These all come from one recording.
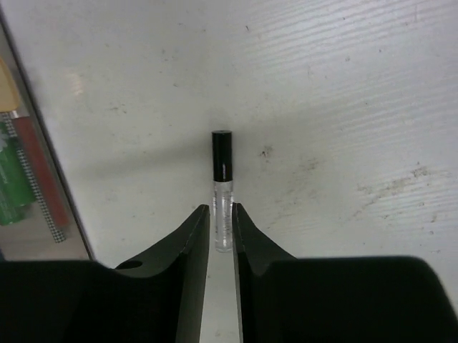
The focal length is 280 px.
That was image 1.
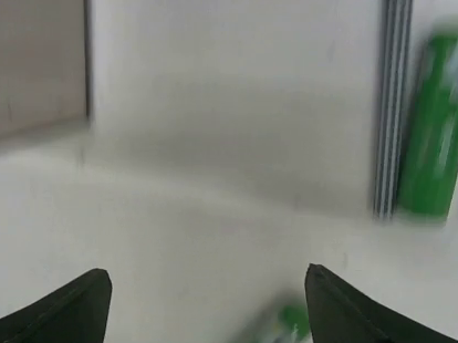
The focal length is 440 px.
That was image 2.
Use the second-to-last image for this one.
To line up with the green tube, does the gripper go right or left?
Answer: left
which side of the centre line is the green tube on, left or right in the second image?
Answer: right
